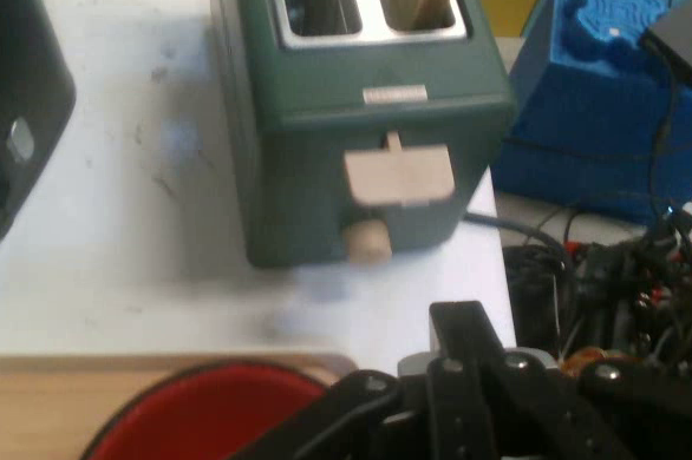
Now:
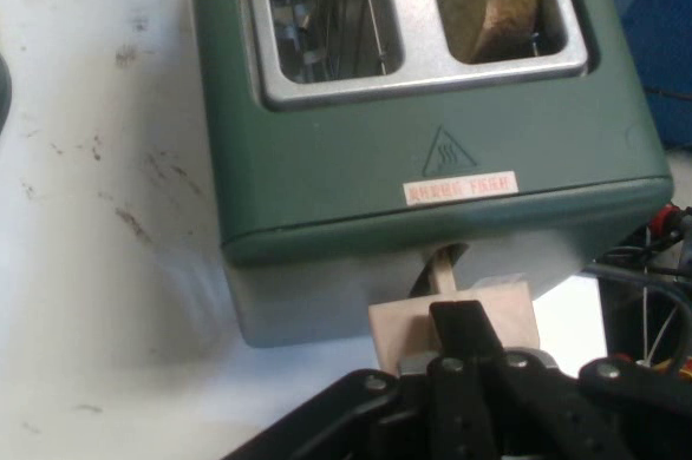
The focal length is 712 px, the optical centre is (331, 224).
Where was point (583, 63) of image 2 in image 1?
[464, 34]
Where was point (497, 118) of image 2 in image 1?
[416, 60]
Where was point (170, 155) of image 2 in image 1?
[192, 141]
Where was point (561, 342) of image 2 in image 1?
[475, 269]
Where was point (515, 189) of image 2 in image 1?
[426, 97]
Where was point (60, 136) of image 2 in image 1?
[111, 126]
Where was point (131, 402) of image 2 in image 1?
[165, 304]
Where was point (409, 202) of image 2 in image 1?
[365, 99]
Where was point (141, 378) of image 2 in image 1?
[171, 288]
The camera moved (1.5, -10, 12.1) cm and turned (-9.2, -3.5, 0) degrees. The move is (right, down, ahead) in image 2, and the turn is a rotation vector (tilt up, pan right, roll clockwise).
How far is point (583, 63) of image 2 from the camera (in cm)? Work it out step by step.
In image 1: (464, 34)
Lens distortion: small
Corrected for the turn = (464, 34) rotated by (9.2, 3.5, 0) degrees = (519, -99)
Shift in y = -99 - 63 = -162 px
Pixels from centre = -99 - 224 = -323 px
Depth = (focal length * move down - pixels from centre * move ahead) / shift = (712 * (-10) - (-323) * 12.1) / (-162) = (-7120 - (-3908.3)) / (-162) = -3211.7 / (-162) = 19.8 cm
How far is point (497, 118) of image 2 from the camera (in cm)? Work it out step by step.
In image 1: (416, 60)
Lens distortion: small
Corrected for the turn = (416, 60) rotated by (9.2, 3.5, 0) degrees = (466, -68)
Shift in y = -68 - 118 = -186 px
Pixels from centre = -68 - 224 = -292 px
Depth = (focal length * move down - pixels from centre * move ahead) / shift = (712 * (-10) - (-292) * 12.1) / (-186) = (-7120 - (-3533.2)) / (-186) = -3586.8 / (-186) = 19.3 cm
